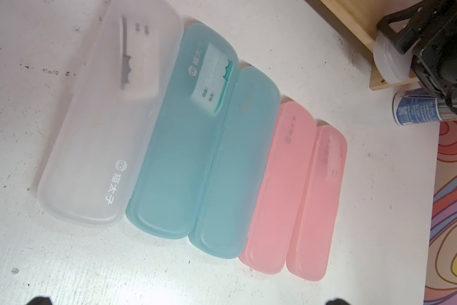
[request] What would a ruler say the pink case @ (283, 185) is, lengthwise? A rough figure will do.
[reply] The estimated length of the pink case @ (283, 185) is 220 millimetres.
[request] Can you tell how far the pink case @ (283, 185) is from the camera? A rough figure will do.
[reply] The pink case @ (283, 185) lies at roughly 371 millimetres from the camera.
